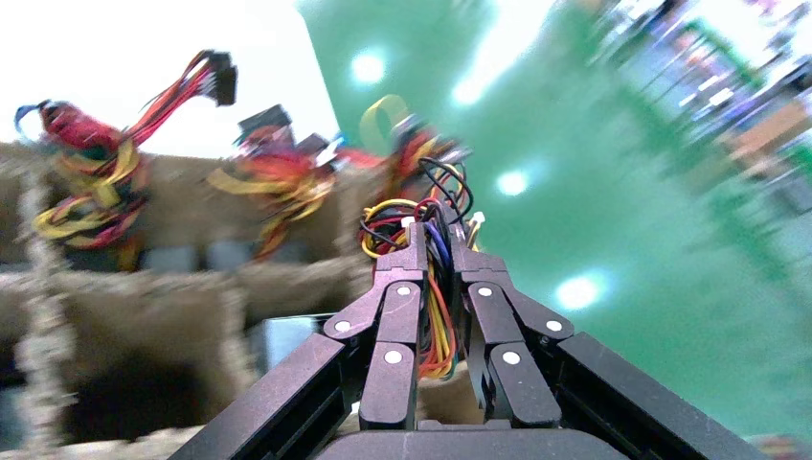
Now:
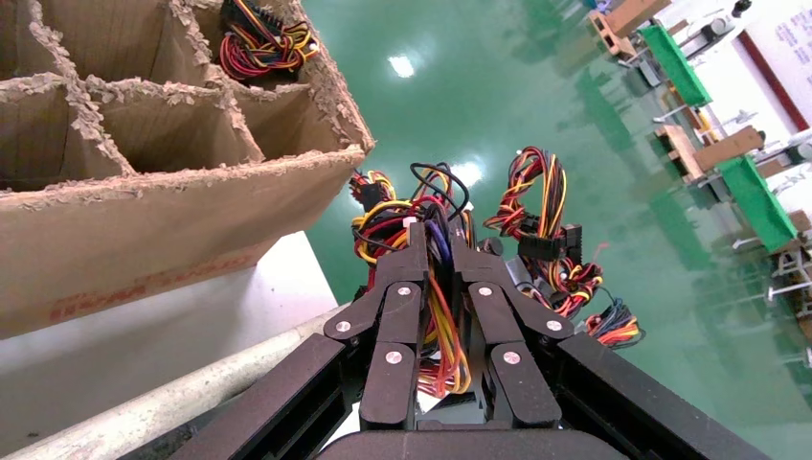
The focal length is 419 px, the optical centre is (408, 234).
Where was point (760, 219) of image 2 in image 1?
out of view
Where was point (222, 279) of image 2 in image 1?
out of view
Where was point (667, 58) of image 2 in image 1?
out of view
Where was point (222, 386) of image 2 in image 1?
out of view
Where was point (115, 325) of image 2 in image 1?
out of view
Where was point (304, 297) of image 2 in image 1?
out of view
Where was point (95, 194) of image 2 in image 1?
out of view
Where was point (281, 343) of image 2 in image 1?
out of view
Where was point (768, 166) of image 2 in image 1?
out of view
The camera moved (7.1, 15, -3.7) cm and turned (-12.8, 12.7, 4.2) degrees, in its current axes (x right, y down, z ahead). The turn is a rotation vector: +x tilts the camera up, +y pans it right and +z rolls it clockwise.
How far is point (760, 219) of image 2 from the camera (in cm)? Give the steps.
Same point in image 1: out of view, so can't triangulate
Depth ≈ 433.3 cm
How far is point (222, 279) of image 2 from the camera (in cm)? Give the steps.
Same point in image 1: out of view, so can't triangulate
Depth ≈ 50.8 cm
